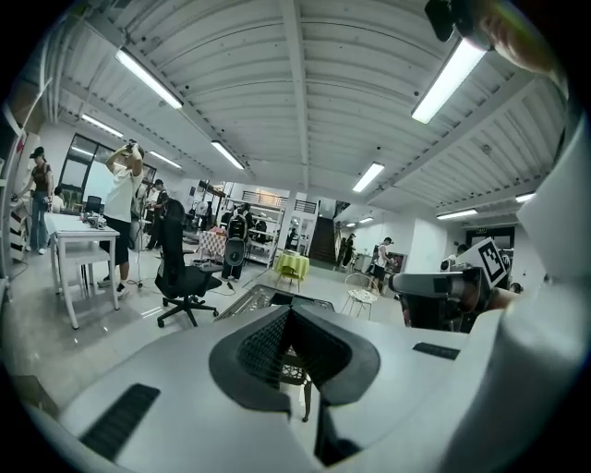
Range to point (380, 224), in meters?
Estimated at 4.52m.

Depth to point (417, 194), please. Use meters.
Around 2.54m.

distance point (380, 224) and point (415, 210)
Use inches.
Estimated: 57in.

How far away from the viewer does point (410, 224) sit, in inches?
127in, roughly.

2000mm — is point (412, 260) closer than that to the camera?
No

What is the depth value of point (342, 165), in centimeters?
Somewhere near 274cm.

